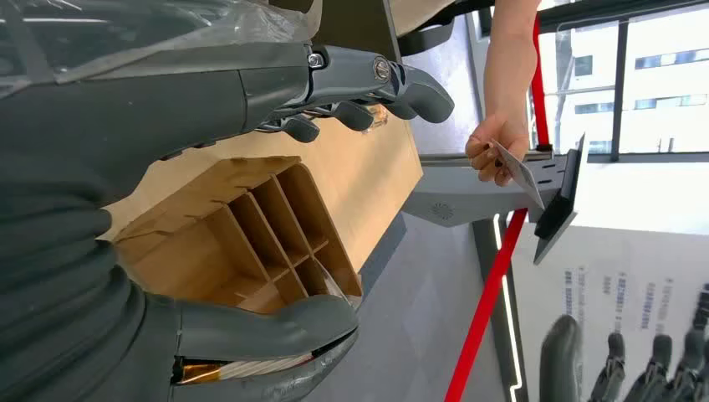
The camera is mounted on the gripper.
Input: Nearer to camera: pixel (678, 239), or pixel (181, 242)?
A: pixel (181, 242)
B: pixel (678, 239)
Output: A
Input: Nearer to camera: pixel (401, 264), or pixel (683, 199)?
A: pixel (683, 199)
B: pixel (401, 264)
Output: B
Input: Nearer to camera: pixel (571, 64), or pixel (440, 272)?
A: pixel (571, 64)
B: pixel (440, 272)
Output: B
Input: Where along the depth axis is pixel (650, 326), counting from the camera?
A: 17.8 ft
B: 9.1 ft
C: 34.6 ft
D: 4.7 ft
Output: B
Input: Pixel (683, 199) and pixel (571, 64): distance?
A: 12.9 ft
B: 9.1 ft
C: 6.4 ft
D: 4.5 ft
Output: D
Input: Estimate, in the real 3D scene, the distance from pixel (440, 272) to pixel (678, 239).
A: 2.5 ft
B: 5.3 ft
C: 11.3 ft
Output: B
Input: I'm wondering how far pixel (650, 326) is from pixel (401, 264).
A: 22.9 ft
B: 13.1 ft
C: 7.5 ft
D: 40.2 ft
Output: C
